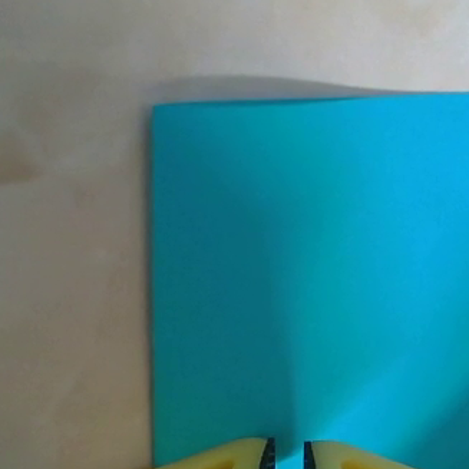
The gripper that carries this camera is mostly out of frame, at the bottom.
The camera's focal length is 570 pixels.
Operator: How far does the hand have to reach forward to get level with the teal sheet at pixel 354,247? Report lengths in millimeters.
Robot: 10 millimeters.
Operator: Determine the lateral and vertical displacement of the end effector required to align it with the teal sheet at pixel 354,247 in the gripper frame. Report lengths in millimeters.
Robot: 10 millimeters to the right, 35 millimeters up.
